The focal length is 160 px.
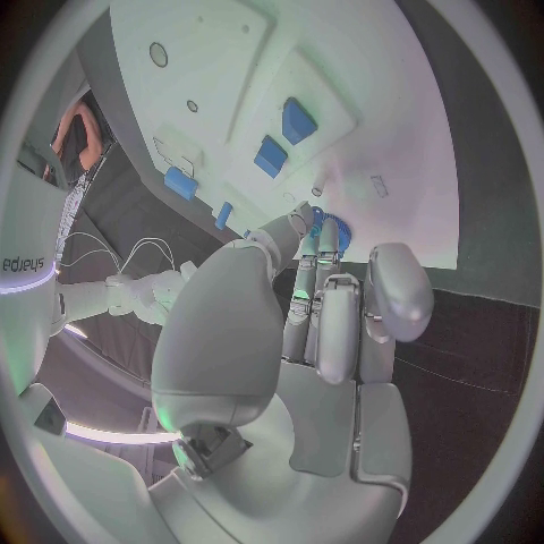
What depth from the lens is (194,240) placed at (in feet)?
3.788

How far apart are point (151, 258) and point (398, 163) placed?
4.880 feet

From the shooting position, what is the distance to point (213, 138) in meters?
0.137

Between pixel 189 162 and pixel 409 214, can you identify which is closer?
pixel 409 214

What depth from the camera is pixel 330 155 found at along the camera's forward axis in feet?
0.331

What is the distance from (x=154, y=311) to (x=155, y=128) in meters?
0.286

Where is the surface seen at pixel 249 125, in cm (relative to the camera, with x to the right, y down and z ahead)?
(-2.1, -9.8, 10.6)

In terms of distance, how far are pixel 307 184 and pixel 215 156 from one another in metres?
0.121

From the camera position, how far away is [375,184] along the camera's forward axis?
97 millimetres

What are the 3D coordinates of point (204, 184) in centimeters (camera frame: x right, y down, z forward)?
(-13.0, -13.2, 25.2)

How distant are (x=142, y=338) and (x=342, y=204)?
163.0 cm

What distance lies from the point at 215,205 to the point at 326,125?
0.270 m

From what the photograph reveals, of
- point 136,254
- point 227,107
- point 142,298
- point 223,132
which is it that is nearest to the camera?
point 227,107

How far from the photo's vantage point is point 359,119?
0.223 feet

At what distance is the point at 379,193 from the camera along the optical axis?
0.332 ft

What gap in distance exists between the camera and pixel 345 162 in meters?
0.099

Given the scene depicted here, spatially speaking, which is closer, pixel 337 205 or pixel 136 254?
pixel 337 205

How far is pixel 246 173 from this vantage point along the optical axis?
167mm

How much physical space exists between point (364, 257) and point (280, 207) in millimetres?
120

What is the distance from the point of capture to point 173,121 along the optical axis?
0.126 metres

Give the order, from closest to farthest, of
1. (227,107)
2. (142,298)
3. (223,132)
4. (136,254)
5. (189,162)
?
(227,107)
(223,132)
(189,162)
(142,298)
(136,254)

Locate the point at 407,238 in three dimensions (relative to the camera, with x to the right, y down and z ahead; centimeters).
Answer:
(12.6, -2.6, 11.4)

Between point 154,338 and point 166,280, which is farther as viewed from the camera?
point 154,338
